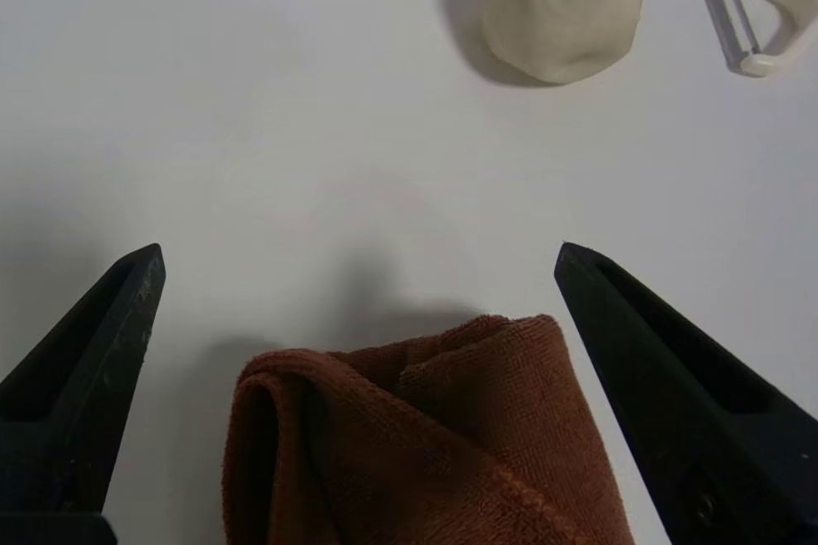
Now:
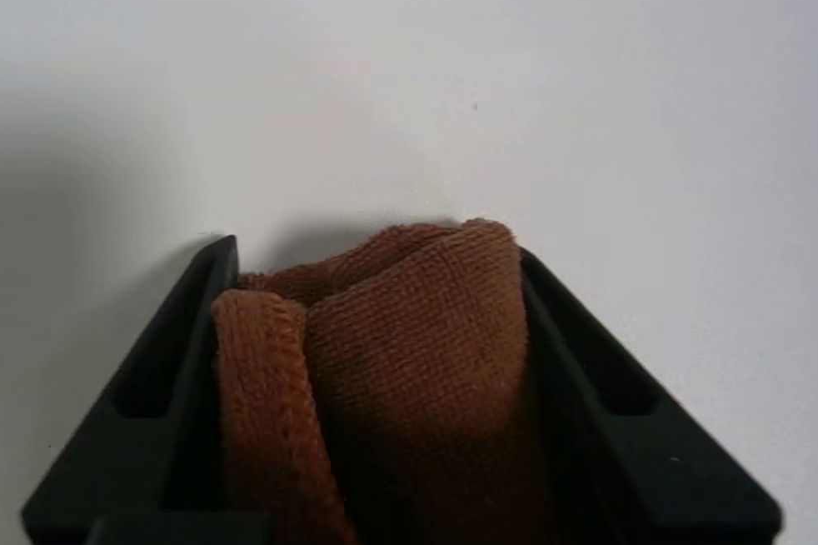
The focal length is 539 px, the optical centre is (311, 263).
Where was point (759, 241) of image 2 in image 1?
hidden
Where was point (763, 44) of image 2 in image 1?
[666, 220]
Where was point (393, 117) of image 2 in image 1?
[412, 260]
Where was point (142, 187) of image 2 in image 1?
[247, 299]
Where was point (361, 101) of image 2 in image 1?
[391, 248]
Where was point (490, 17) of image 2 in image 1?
[479, 195]
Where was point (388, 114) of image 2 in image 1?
[409, 258]
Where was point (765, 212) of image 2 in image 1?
hidden
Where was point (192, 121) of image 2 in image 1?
[281, 257]
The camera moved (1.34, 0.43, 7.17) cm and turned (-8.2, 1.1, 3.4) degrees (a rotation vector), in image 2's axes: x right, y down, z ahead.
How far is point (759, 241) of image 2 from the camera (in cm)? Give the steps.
In image 1: hidden, so can't triangulate
Estimated depth ≈ 14.9 cm
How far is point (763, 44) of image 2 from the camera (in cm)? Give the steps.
In image 1: (666, 220)
Lens distortion: small
Without the rotation = (666, 220) rotated by (8.2, -1.1, -3.4) degrees = (654, 121)
Parallax in x = 654 - 763 = -109 px
Pixels from centre = 654 - 311 = 343 px
Depth = (focal length · move right - pixels from centre · move ahead) / parallax = (539 · 1.34 - 343 · 7.17) / (-109) = (722.26 - 2459.31) / (-109) = -1737.05 / (-109) = 15.9 cm
